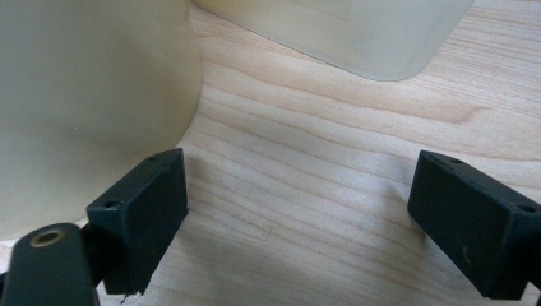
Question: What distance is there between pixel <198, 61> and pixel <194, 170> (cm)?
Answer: Around 5.3 cm.

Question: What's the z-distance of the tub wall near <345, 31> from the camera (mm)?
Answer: About 117 mm.

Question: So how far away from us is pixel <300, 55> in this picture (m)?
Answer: Estimated at 0.140 m.

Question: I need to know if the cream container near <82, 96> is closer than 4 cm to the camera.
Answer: nope

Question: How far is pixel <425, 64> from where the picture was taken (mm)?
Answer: It's about 127 mm away.

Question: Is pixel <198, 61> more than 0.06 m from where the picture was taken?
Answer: yep

